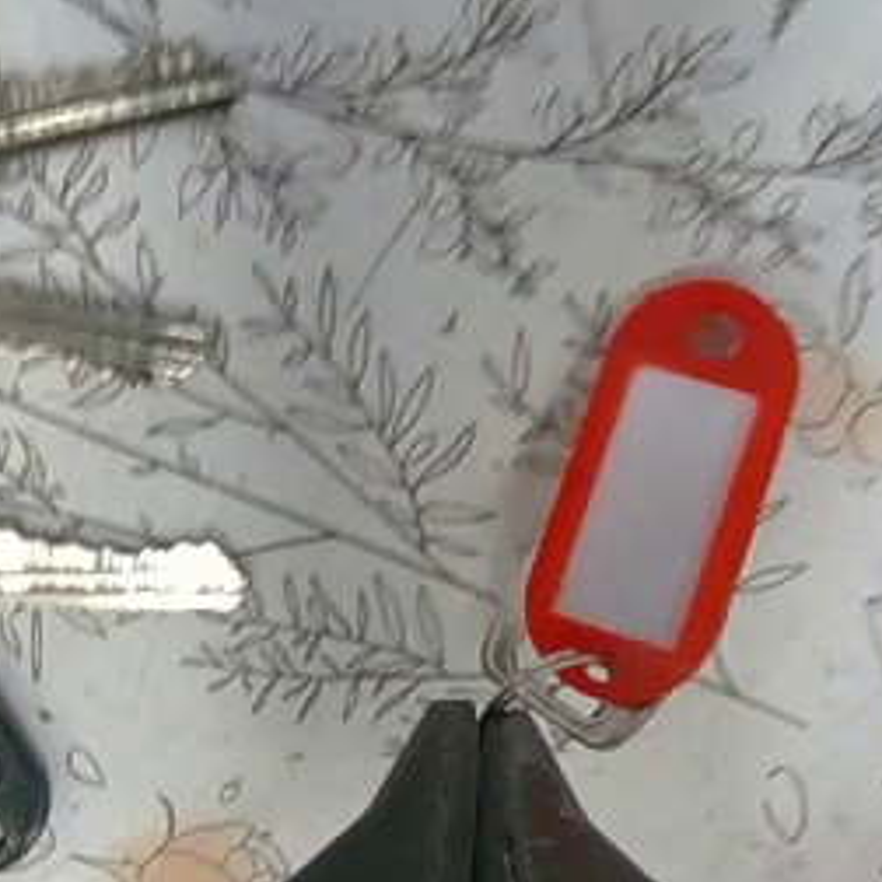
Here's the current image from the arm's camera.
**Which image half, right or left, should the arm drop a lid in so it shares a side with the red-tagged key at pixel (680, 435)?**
right

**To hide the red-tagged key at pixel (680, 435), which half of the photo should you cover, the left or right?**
right

